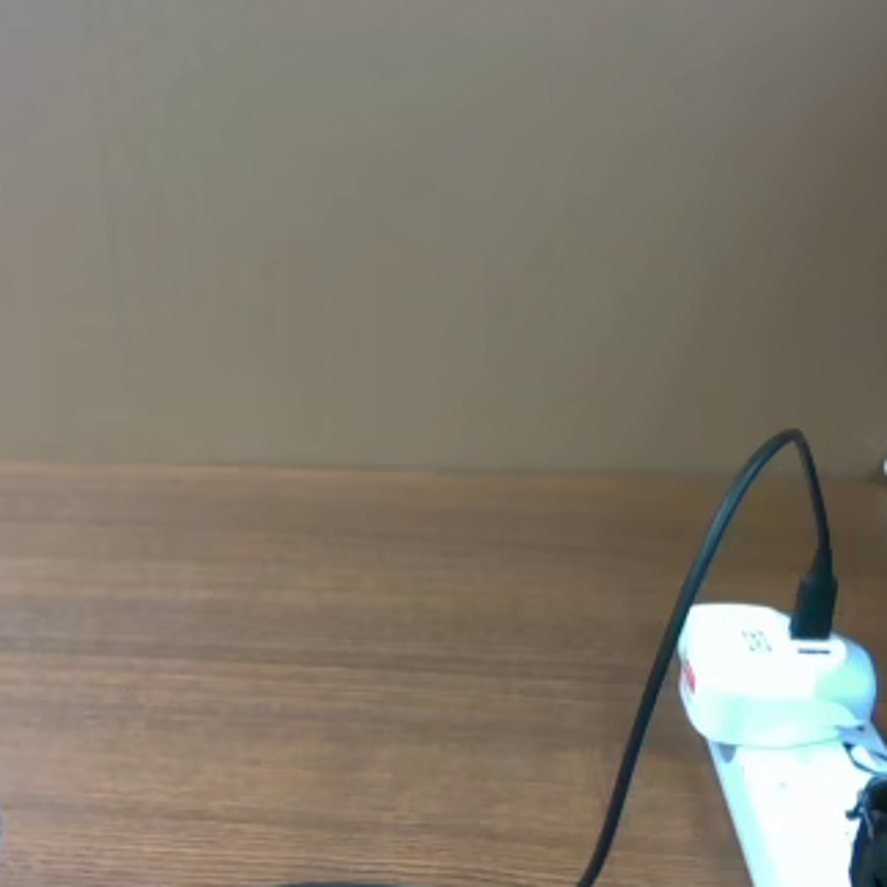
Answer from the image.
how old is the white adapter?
can't tell from the photo

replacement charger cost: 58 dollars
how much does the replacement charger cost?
58 dollars

Please estimate how far the spot at pixel (800, 819) lies ahead of the gripper tips along its pointing axis. A rough figure will do.
17 centimeters

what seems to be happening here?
it looks like a cable is being plugged into or unplugged from a white adapter, or just left in to charge something.

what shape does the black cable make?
it bends over in a tall arch, like an upside-down u.

